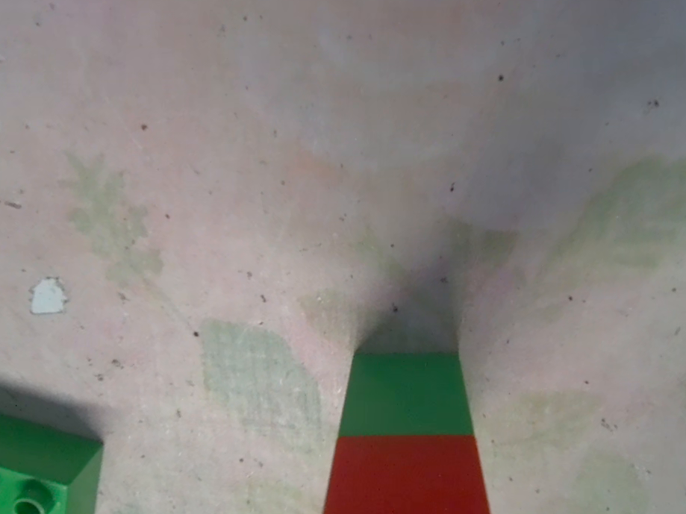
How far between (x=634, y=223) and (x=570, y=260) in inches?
0.75

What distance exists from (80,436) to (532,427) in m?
0.146

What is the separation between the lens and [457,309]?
144mm

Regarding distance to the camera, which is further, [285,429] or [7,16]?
[285,429]

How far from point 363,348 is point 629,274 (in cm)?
7.9

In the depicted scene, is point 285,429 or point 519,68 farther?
point 285,429

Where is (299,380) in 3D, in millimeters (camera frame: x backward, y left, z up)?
(-156, 12, -36)

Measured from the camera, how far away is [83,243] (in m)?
0.152

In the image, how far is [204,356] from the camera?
15.7cm

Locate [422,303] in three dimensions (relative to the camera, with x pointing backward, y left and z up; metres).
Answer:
(-0.144, -0.024, -0.013)

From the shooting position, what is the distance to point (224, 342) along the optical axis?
0.510 ft

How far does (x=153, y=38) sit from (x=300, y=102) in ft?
0.125

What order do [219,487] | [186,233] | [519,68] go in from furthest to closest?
1. [219,487]
2. [186,233]
3. [519,68]

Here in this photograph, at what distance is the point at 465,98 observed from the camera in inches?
5.06

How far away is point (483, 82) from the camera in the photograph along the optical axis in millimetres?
127

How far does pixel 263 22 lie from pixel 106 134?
1.98 inches

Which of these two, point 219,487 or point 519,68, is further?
point 219,487

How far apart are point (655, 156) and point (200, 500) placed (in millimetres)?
172

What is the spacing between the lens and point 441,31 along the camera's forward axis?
0.411ft

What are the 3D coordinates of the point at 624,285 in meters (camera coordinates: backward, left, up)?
(-0.136, -0.081, -0.008)

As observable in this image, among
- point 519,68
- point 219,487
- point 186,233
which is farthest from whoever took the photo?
point 219,487

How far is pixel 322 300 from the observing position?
148 mm

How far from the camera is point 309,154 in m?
0.137
